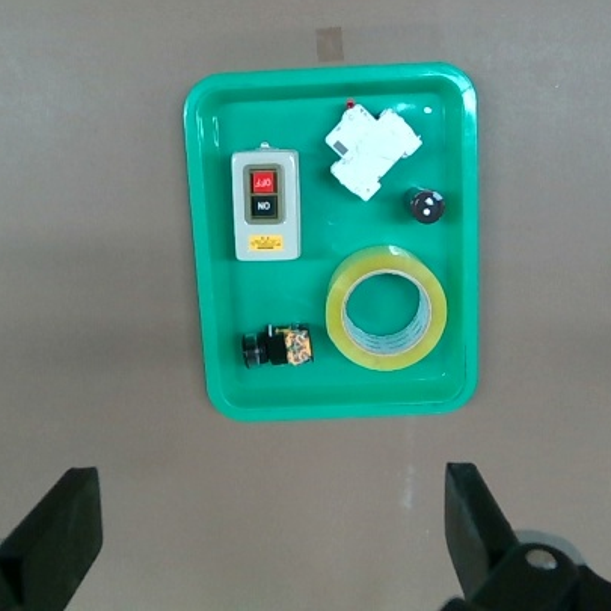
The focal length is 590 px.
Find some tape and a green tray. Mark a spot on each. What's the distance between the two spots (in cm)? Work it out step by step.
Tape: at (396, 350), depth ≈ 54.8 cm
Green tray: at (288, 109), depth ≈ 54.6 cm
Offset across the image ≈ 24.7 cm
Depth offset = 54.8 − 54.6 = 0.2 cm
Total distance = √(offset across the image² + depth offset²) = √(24.7² + 0.2²) = 24.7 cm
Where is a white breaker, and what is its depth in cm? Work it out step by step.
Location: (370, 144)
Edge pixels: (337, 177), (395, 114)
Size in pixels = √((395 − 337)² + (177 − 114)²) = 86 px
Physical size ≈ 7.5 cm
Distance from the camera = focal length × physical size / size in pixels = 590 × 7.5 / 86 = 51.5 cm
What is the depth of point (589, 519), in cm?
62.2
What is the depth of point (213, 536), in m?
0.632
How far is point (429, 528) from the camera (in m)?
0.626
